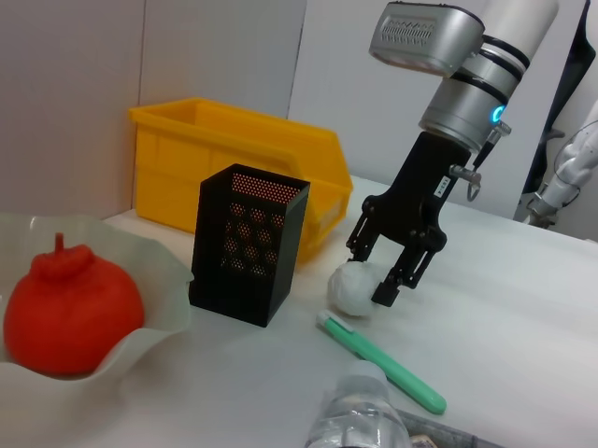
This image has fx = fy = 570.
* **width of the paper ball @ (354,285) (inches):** 1.7
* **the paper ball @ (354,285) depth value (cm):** 49.3
